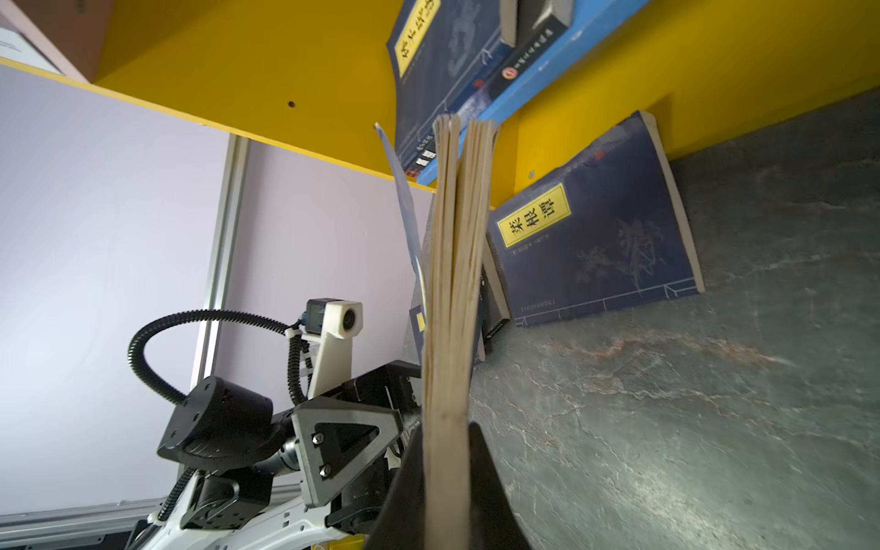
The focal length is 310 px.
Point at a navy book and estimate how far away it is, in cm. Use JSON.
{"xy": [591, 239], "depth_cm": 27.0}
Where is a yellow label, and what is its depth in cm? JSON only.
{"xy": [545, 211], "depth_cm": 31.1}
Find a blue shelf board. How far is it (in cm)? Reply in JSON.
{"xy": [579, 35], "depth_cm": 14.4}
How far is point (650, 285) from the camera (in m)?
0.23
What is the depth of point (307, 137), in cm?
28.9
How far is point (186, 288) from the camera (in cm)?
58.0
